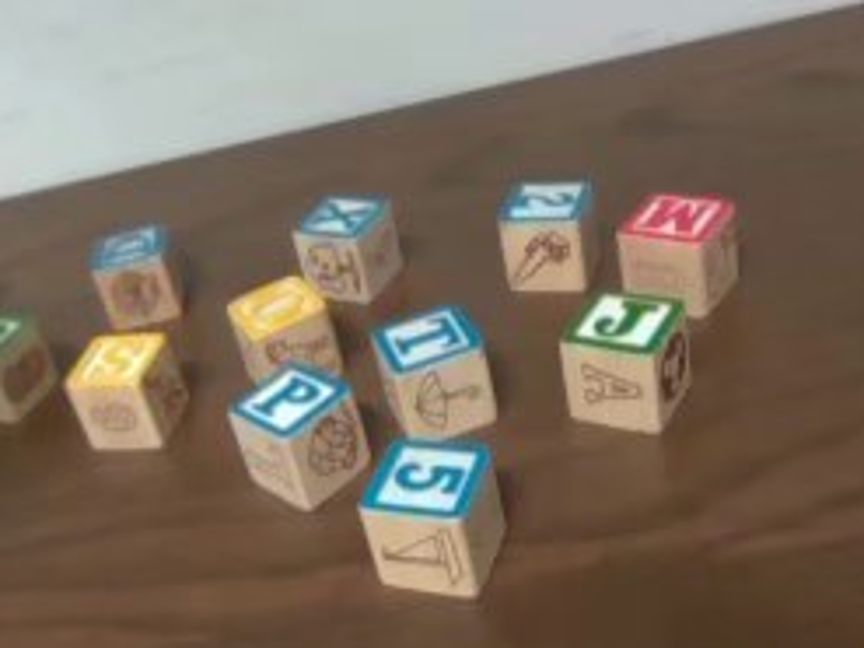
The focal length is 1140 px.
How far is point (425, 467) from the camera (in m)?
0.313
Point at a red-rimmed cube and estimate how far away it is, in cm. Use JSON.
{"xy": [676, 236], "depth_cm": 37.6}
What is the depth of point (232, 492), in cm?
37.6
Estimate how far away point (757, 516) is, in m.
0.310
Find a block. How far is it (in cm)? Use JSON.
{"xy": [428, 499], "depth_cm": 30.3}
